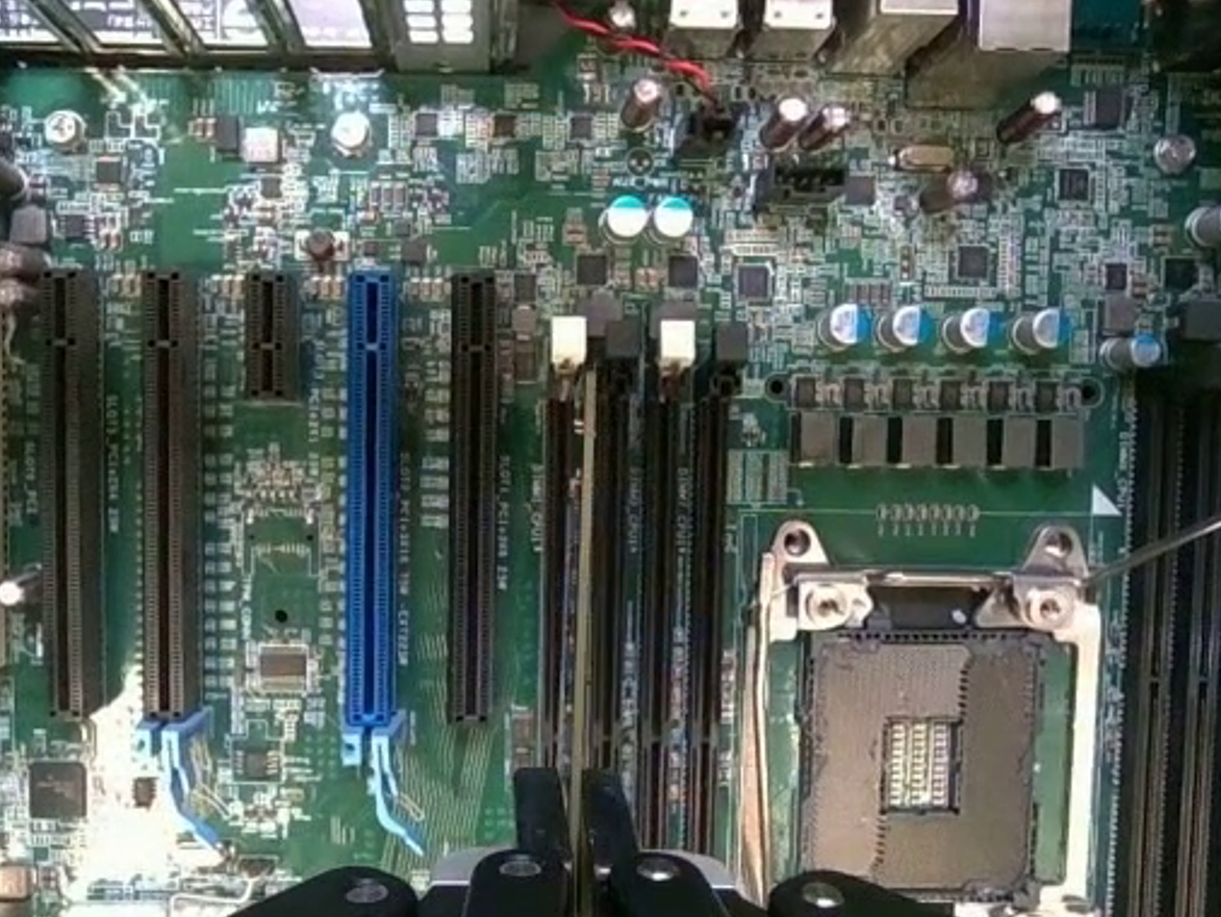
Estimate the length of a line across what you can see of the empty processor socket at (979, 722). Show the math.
Real size ~ 7.1 cm
Opposite edges: (765, 715), (1096, 727)
Apparent size = sqrt((1096 - 765)**2 + (727 - 715)**2) = 331 px
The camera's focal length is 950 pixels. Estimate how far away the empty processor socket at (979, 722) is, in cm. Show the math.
Depth = focal length * real size / apparent size = 950 * 7.1 / 331 = 20.4 cm
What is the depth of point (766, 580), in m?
0.196
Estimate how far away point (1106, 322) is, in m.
0.196
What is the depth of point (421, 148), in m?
0.194
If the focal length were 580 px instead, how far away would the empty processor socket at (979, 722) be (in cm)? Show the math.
Depth = focal length * real size / apparent size = 580 * 7.1 / 331 = 12.4 cm
